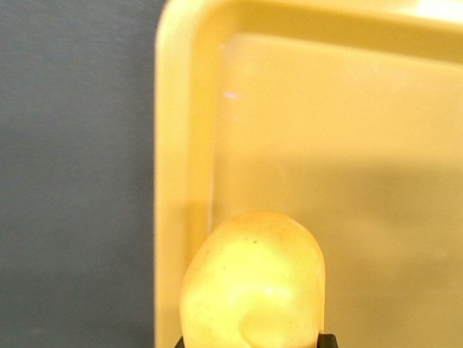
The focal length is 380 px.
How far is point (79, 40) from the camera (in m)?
0.177
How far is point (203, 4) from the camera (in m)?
0.155
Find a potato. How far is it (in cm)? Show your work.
Location: (252, 316)
Edges: (180, 315), (323, 328)
Size in the image = sqrt((323 - 180)**2 + (328 - 315)**2) = 144 px
Physical size ~ 5.4 cm
Distance = focal length * physical size / size in the image = 380 * 5.4 / 144 = 14.2 cm
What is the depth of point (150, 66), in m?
0.183
